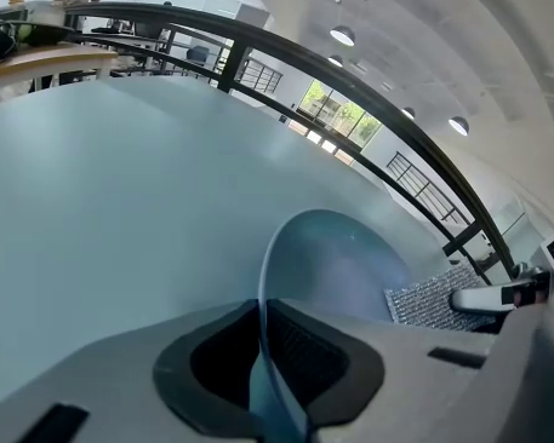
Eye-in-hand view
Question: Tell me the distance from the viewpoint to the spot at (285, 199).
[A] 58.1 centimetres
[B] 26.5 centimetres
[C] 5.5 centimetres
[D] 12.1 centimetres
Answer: [B]

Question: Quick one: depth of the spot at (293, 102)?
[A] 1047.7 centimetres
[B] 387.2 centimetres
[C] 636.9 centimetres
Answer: [C]

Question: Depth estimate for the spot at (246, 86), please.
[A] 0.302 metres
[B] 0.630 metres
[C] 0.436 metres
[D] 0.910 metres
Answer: [B]

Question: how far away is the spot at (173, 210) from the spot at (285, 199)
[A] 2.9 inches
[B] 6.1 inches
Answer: [B]

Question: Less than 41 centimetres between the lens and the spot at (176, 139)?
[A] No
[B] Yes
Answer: [B]

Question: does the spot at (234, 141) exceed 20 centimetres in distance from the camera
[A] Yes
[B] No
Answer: [A]

